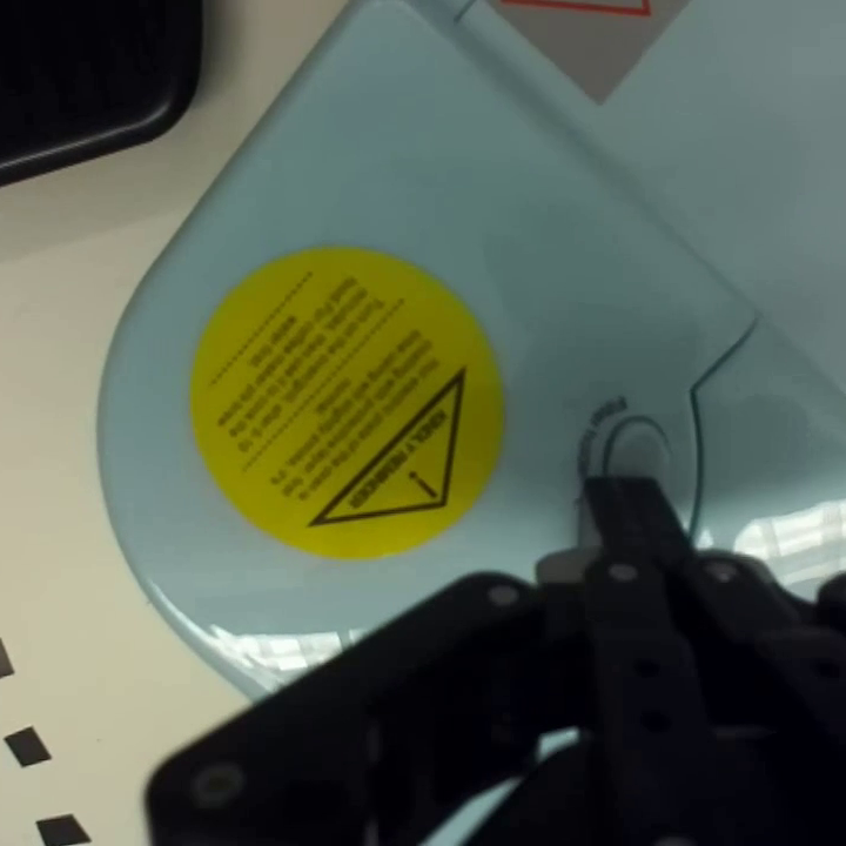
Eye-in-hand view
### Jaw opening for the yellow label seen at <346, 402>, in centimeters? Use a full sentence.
Edge to edge, the yellow label seen at <346, 402> spans 6.6 centimeters.

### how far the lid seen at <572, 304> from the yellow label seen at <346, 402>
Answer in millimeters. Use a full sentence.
The Euclidean distance from the lid seen at <572, 304> to the yellow label seen at <346, 402> measures 51 millimeters.

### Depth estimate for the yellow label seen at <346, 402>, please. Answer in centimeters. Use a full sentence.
Measured from the camera, the yellow label seen at <346, 402> is 18.0 centimeters away.

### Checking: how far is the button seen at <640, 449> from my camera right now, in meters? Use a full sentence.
Measured from the camera, the button seen at <640, 449> is 0.176 meters away.

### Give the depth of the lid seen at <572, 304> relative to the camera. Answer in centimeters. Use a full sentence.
The camera sees the lid seen at <572, 304> at a depth of 17.1 centimeters.

